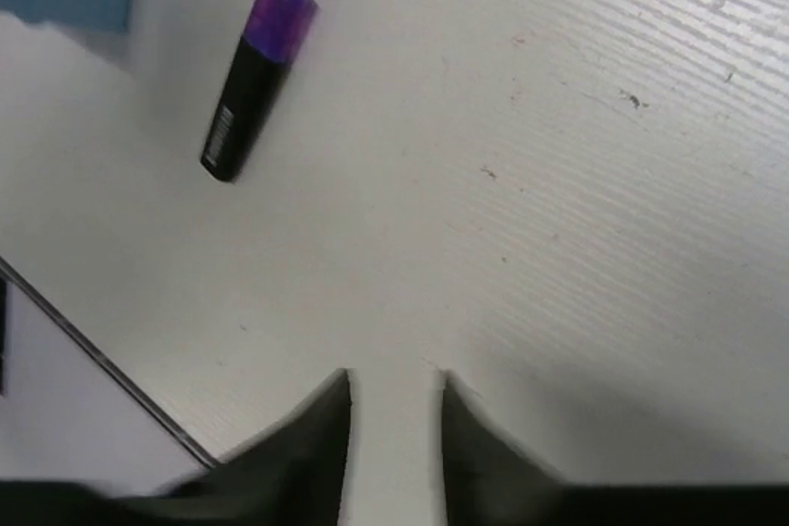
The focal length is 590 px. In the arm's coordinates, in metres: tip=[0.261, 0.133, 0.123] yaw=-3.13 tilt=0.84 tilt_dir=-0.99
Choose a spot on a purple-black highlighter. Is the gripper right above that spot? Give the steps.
Purple-black highlighter: pixel (278, 24)
Where the gripper would land: (544, 310)
Offset right in the picture ~ -0.128 m
Offset up in the picture ~ 0.123 m
Picture right, in the arm's axes = (cos(yaw), sin(yaw)) = (cos(-3.13), sin(-3.13)) = (-1.000, -0.012)
Picture up, in the arm's axes = (-sin(yaw), cos(yaw)) = (0.012, -1.000)
Move = offset right * picture right + offset up * picture up = -0.128 * (-1.000, -0.012) + 0.123 * (0.012, -1.000) = (0.129, -0.121) m
New position = tip + move = (0.261, 0.133) + (0.129, -0.121) = (0.390, 0.012) m
Distance to move = sqrt(0.129**2 + (-0.121)**2) = 0.177 m
Lined up (within 0.02 m)? 0.177 >= 0.02, so no
